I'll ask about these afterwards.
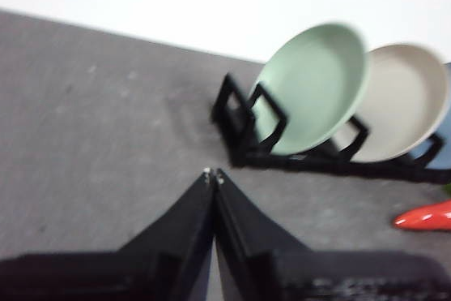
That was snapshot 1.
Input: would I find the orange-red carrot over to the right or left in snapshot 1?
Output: right
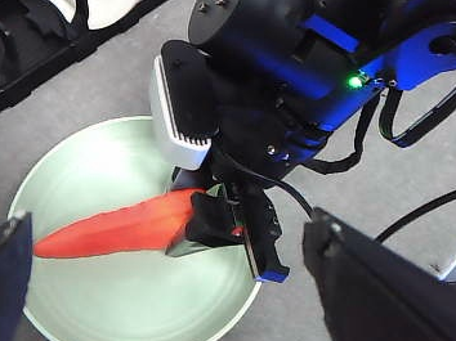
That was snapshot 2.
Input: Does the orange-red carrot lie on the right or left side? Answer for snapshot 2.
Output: left
